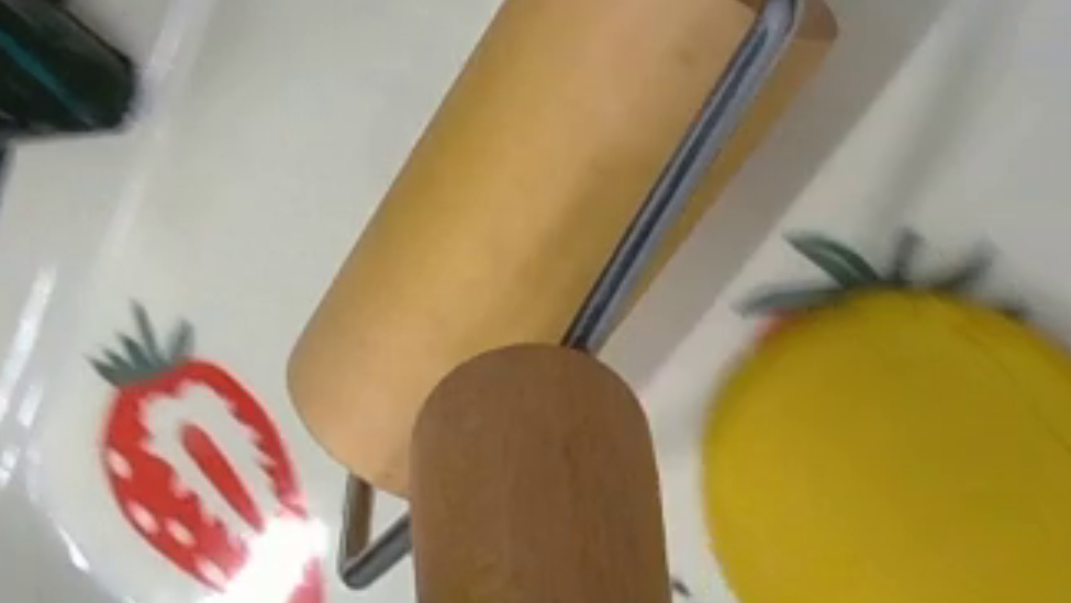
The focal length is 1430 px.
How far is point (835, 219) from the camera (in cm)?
21.0
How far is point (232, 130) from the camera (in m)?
0.247
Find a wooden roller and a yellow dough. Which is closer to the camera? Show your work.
Wooden roller: at (607, 44), depth: about 17.7 cm
Yellow dough: at (937, 489), depth: about 21.2 cm
Comparison: 17.7 < 21.2
Answer: wooden roller
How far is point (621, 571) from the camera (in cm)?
13.3
